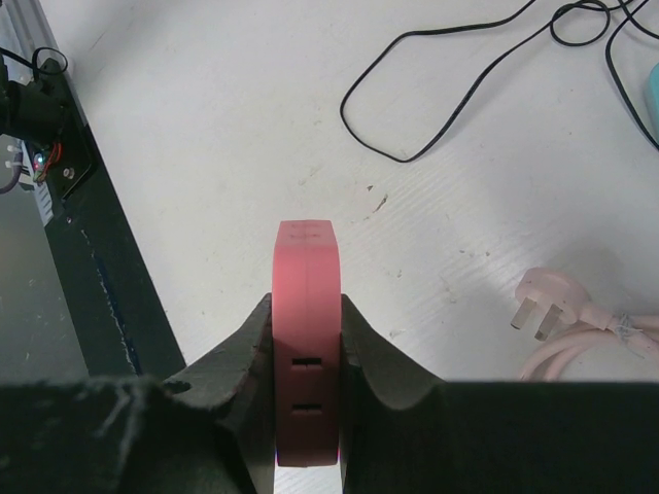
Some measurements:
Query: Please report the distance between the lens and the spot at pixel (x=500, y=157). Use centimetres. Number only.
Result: 31
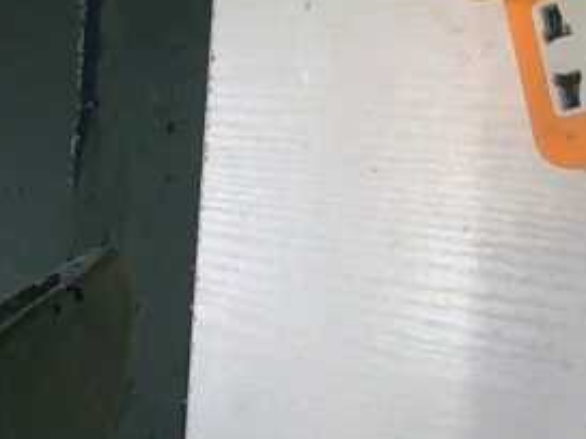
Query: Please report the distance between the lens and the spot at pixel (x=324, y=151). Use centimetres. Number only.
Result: 32
